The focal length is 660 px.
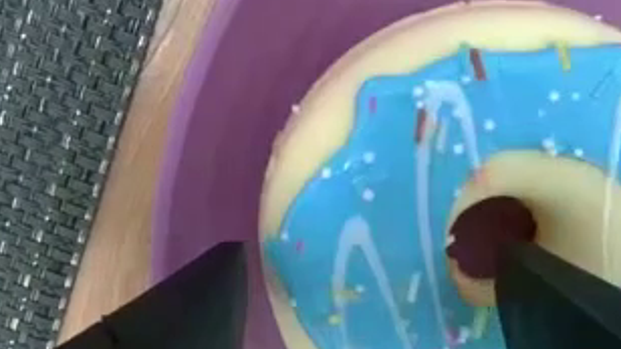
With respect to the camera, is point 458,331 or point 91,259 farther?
point 91,259

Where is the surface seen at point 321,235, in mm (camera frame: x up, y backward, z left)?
(-9, -102, -2)

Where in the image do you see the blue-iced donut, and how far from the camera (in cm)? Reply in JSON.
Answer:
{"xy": [505, 233], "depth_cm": 11.0}

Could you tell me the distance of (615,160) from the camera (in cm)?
9.9

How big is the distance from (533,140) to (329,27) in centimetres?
4.0

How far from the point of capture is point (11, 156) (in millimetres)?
130

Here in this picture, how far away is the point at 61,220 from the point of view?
0.134m

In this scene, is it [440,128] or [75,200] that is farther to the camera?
[75,200]

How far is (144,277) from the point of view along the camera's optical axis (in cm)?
13.8

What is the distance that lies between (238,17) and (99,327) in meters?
0.052

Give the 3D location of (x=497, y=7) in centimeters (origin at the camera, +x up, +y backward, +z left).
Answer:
(2.6, -10.1, -2.9)

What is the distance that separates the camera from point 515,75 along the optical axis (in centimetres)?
9.6

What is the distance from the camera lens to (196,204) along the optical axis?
4.38 inches

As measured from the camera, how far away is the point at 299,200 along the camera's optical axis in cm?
10.2

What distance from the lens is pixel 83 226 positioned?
0.441 ft

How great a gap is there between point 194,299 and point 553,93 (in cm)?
6.0
